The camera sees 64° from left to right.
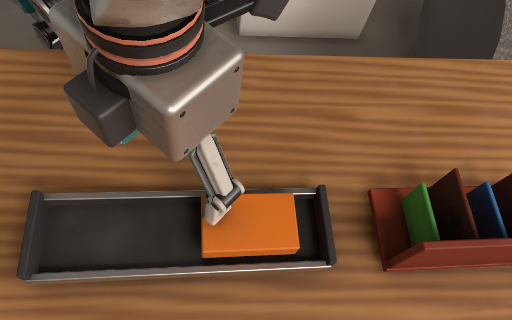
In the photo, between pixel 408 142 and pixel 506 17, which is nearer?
pixel 408 142

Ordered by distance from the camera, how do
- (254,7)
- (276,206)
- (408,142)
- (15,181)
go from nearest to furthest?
(254,7) → (276,206) → (15,181) → (408,142)

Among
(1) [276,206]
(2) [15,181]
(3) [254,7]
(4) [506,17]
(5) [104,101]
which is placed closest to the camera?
(5) [104,101]

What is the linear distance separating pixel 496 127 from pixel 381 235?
0.762 ft

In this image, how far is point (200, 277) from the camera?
40.2cm

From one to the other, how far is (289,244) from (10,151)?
0.309 m

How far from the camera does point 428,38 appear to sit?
1432 mm

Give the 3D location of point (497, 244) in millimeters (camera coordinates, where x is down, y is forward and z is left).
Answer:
(73, 355, -208)

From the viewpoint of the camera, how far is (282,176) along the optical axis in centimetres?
46.0

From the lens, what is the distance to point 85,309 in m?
0.377

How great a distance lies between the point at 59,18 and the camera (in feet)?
0.734

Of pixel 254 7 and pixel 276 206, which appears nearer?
pixel 254 7

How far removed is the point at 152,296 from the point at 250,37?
4.343 ft

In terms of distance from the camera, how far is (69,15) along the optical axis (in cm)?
22.4

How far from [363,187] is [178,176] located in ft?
0.678

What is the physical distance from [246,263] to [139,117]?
21.7cm

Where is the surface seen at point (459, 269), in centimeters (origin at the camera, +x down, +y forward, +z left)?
(11.6, 43.6, -21.5)

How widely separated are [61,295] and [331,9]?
1358 mm

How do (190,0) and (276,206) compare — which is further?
(276,206)

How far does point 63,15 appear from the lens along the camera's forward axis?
0.734 feet

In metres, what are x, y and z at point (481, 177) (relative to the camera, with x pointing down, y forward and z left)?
(0.021, 0.490, -0.268)

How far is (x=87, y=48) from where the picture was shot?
0.722 feet

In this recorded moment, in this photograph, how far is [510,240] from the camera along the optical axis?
0.358 m
